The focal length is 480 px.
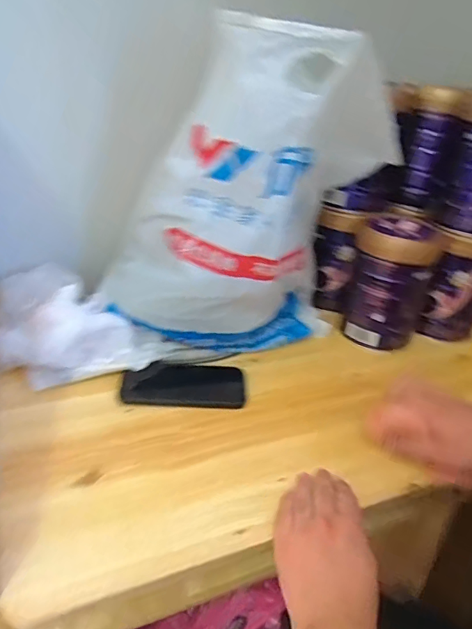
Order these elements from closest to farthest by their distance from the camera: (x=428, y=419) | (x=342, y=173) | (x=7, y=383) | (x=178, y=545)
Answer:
(x=178, y=545)
(x=428, y=419)
(x=7, y=383)
(x=342, y=173)

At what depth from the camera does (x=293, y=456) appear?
22.25 inches

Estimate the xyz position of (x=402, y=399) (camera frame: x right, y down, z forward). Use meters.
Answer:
(0.208, 0.106, 0.599)

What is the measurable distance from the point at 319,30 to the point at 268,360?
1.430 ft

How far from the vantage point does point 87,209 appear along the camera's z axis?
0.72 m

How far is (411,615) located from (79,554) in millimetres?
442

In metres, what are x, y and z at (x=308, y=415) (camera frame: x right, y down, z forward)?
(0.096, 0.133, 0.636)

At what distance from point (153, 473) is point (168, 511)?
5.1cm

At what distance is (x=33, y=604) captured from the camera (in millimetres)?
399

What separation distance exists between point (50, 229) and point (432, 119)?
0.62 meters

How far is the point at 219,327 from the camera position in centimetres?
68.3

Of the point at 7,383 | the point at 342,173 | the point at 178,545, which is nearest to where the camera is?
the point at 178,545

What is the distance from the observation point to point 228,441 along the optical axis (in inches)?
22.77

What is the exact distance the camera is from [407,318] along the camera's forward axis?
0.76m

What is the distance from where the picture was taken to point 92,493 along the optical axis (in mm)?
502

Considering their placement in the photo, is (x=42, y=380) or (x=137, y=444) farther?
(x=42, y=380)

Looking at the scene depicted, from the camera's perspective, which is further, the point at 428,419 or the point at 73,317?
the point at 73,317

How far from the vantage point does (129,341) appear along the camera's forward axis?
671mm

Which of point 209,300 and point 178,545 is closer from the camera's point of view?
point 178,545

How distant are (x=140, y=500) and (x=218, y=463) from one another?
0.314ft

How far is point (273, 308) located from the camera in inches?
27.67

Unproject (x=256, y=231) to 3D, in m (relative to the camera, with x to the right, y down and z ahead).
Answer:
(0.025, -0.101, 0.584)

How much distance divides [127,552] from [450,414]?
1.241 ft
